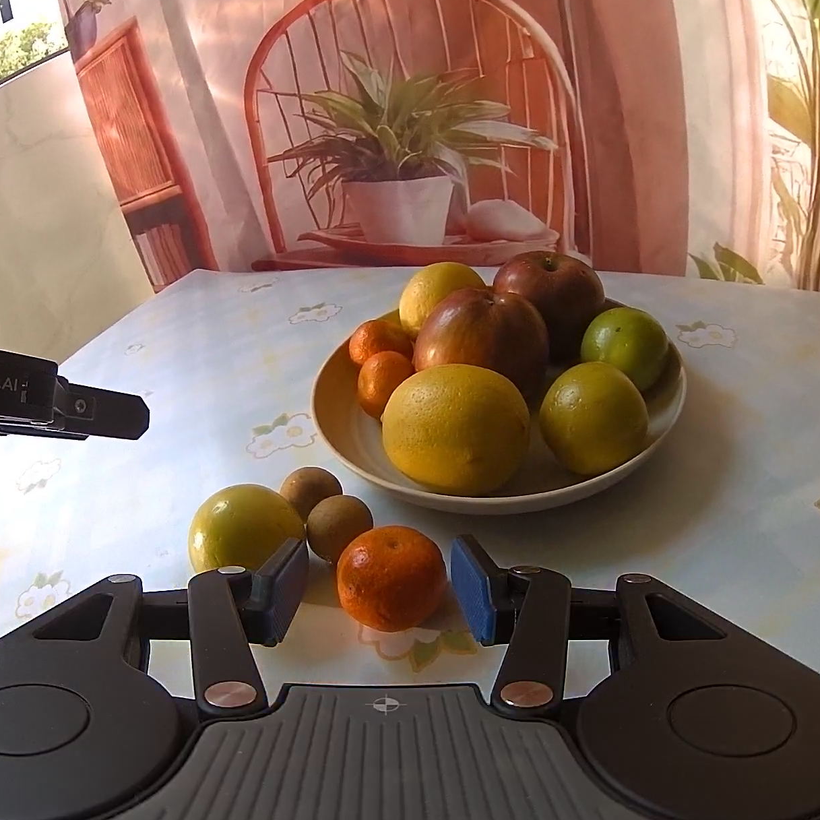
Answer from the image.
In centimeters, what is the displacement from the camera's optical center to the lemon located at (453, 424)? Use the axes x forward, y left, z up. (19.2, -2.8, 0.1)
